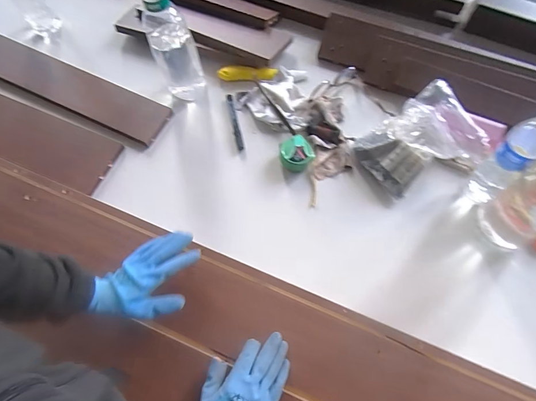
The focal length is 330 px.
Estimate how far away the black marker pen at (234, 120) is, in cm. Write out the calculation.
Edges: (228, 94), (241, 152)
Real size parallel to the image plane ≈ 12.8 cm
Size in the image = √((241 − 228)² + (152 − 94)²) = 59 px
Depth = focal length × real size ÷ size in the image = 330 × 12.8 ÷ 59 = 71.6 cm
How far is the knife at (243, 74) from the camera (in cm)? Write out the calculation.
Edges: (216, 73), (277, 73)
Real size parallel to the image plane ≈ 13.6 cm
Size in the image = 277 − 216 = 61 px
Depth = focal length × real size ÷ size in the image = 330 × 13.6 ÷ 61 = 73.6 cm
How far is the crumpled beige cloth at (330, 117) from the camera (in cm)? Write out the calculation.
Edges: (339, 72), (333, 177)
Real size parallel to the image plane ≈ 22.5 cm
Size in the image = √((339 − 333)² + (177 − 72)²) = 105 px
Depth = focal length × real size ÷ size in the image = 330 × 22.5 ÷ 105 = 70.7 cm
